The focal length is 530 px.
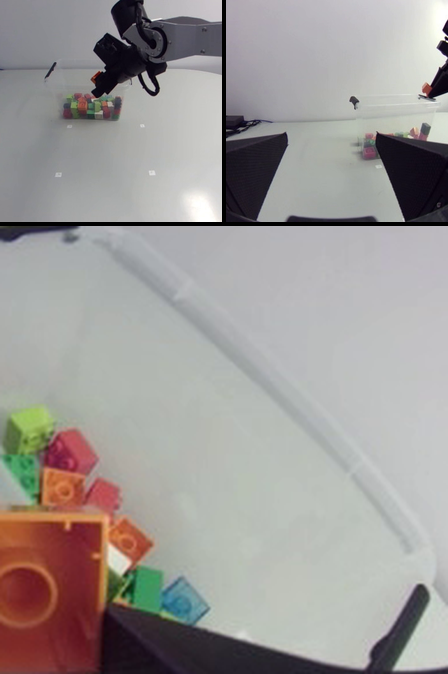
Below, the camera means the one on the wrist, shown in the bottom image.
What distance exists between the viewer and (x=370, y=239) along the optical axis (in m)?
0.494

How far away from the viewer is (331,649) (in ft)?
0.844

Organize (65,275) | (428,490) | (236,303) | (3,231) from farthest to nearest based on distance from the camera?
(236,303)
(428,490)
(65,275)
(3,231)

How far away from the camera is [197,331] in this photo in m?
0.307

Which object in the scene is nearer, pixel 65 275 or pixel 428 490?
pixel 65 275

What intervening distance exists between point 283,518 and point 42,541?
8.98 inches

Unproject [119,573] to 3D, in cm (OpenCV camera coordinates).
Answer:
(-6.5, 7.9, 32.7)

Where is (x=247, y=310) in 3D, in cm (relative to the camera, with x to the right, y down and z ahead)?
(3.5, -16.0, 60.3)

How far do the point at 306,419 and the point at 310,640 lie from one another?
0.417 ft

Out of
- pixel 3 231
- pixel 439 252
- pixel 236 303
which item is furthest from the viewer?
pixel 236 303

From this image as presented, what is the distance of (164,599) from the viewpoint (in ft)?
1.112

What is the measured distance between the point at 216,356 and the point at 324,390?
310 mm

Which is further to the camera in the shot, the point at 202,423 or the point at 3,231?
the point at 202,423

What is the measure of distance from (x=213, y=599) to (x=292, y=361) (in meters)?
0.330

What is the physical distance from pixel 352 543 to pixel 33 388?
0.780ft

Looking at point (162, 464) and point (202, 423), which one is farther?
point (162, 464)

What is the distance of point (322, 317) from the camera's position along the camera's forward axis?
559mm

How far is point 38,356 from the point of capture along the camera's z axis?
1.095 feet

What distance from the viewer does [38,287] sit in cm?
28.9

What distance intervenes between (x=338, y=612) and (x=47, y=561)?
9.20 inches

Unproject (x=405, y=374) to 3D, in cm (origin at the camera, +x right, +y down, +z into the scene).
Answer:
(19.7, -7.7, 53.2)

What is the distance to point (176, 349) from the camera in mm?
317

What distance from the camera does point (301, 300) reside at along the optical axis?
0.564 meters
